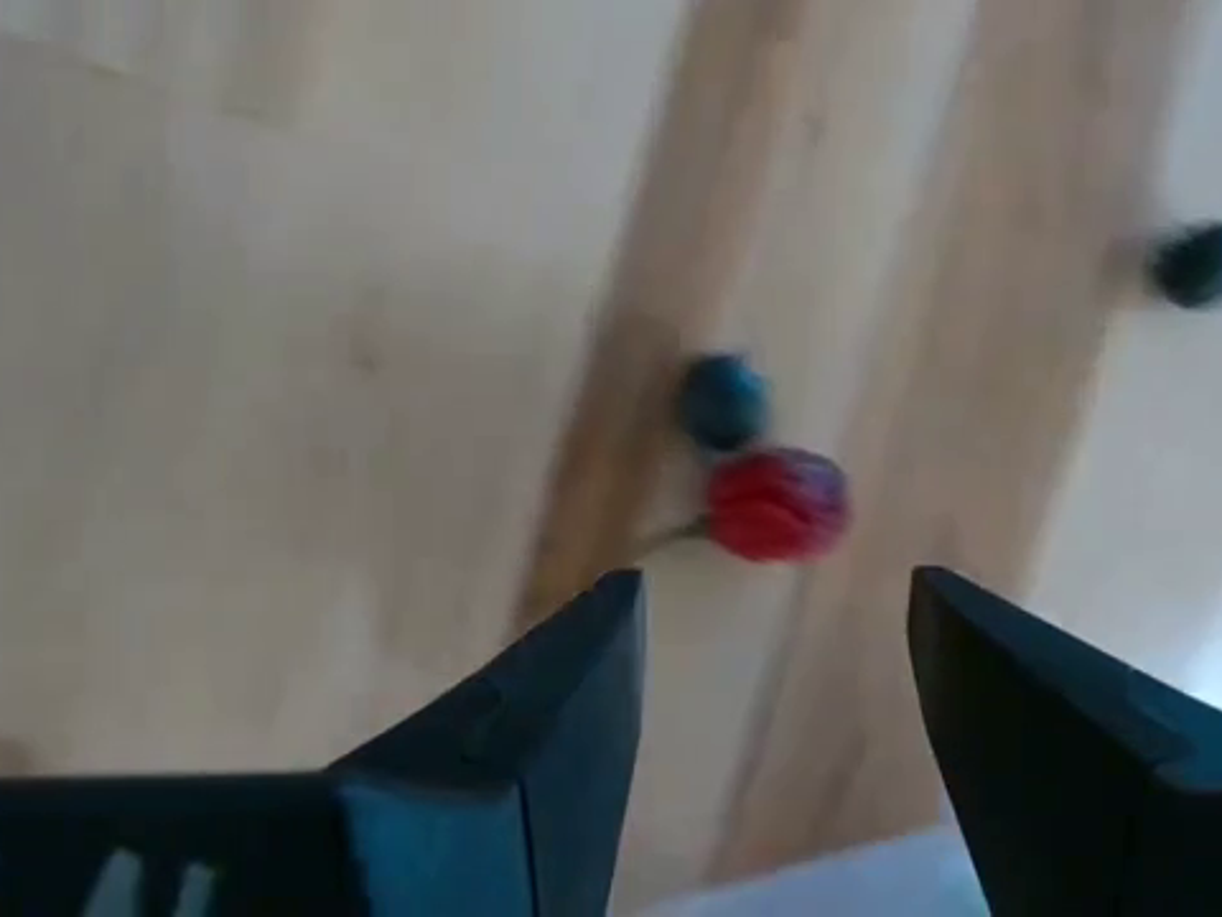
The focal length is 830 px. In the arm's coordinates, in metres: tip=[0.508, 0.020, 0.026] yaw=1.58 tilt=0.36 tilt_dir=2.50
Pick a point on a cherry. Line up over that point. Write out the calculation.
Cherry: pixel (775, 500)
Going straight down, the gripper lands at: (731, 563)
Offset right in the image ≈ 0.003 m
Offset up in the image ≈ 0.012 m
Image right, in the arm's axes = (cos(yaw), sin(yaw)) = (cos(1.58), sin(1.58)) = (-0.009, 1.000)
Image up, in the arm's axes = (-sin(yaw), cos(yaw)) = (-1.000, -0.009)
Move = offset right * image right + offset up * image up = 0.003 * (-0.009, 1.000) + 0.012 * (-1.000, -0.009) = (-0.012, 0.003) m
New position = tip + move = (0.508, 0.020) + (-0.012, 0.003) = (0.496, 0.023) m
Distance to move = sqrt((-0.012)^2 + 0.003^2) = 0.012 m
Lined up already (within 0.02 m)? 0.012 < 0.02, so yes
